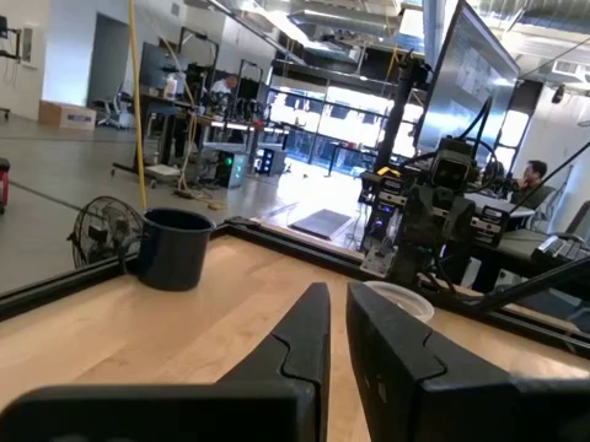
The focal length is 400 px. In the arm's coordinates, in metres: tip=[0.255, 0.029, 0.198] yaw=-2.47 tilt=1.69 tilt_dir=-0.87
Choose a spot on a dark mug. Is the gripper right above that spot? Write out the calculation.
Dark mug: at (175, 249)
Where the gripper would land: below the picture
Offset right in the picture: about -0.141 m
Offset up in the picture: about 0.397 m
Picture right, in the arm's axes = (cos(yaw), sin(yaw)) = (cos(-2.47), sin(-2.47)) = (-0.783, -0.622)
Picture up, in the arm's axes = (-sin(yaw), cos(yaw)) = (0.622, -0.783)
Move = offset right * picture right + offset up * picture up = -0.141 * (-0.783, -0.622) + 0.397 * (0.622, -0.783) = (0.357, -0.223) m
Target = tip + move = (0.255, 0.029) + (0.357, -0.223) = (0.612, -0.194) m
Length of the move = sqrt(0.357^2 + (-0.223)^2) = 0.421 m
Lined up (within 0.02 m)? 0.421 >= 0.02, so no
